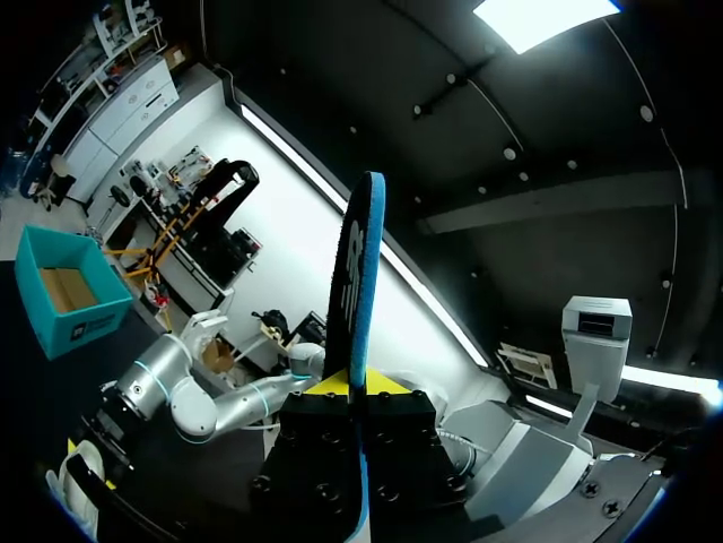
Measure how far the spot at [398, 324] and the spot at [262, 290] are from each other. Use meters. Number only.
2.07

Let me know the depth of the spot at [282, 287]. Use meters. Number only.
3.02

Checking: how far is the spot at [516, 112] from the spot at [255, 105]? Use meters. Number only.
3.13

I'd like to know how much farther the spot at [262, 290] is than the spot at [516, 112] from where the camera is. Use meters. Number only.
1.65

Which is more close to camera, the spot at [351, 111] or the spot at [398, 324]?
spot at [351, 111]

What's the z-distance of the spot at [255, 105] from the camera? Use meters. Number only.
2.45

